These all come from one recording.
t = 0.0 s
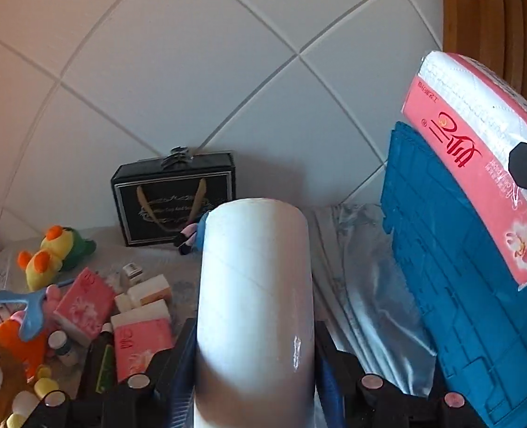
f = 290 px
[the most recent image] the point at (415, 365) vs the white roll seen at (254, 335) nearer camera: The white roll seen at (254, 335).
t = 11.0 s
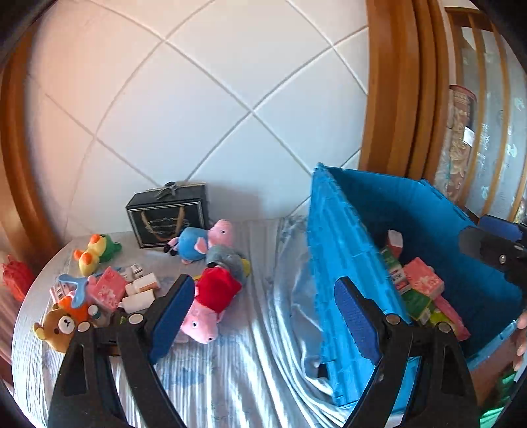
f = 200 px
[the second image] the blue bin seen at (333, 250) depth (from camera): 339 mm.
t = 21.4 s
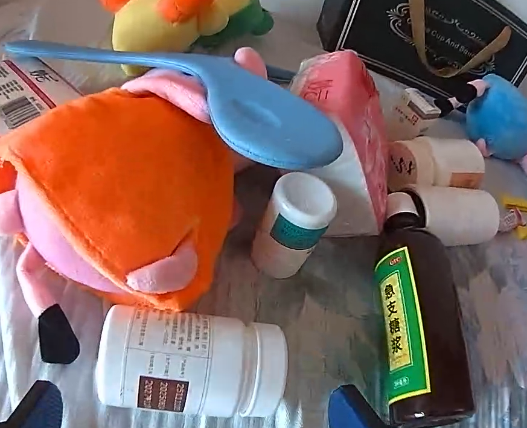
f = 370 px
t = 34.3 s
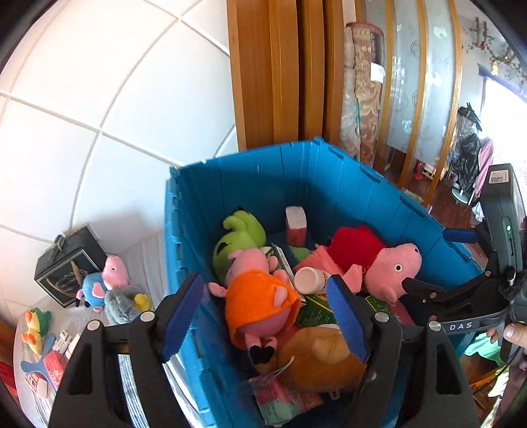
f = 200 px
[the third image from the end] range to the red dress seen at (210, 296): 425 mm.
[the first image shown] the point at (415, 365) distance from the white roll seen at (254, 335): 414 mm.
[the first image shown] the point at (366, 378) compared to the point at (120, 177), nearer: The point at (366, 378).
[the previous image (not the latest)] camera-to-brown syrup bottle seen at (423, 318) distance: 178 mm.
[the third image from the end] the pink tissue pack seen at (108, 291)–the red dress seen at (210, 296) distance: 309 mm.
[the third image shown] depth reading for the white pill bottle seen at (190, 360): 132 mm.
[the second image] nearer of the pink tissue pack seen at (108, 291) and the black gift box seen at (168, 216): The pink tissue pack.
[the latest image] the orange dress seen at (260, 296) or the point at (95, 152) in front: The orange dress seen at (260, 296).
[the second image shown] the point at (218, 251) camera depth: 546 mm.
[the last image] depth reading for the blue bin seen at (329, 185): 515 mm.
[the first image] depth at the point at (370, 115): 758 mm.
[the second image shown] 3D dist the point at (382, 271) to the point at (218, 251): 433 mm.
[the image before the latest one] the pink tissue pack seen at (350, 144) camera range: 193 mm.
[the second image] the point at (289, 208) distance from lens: 852 mm.
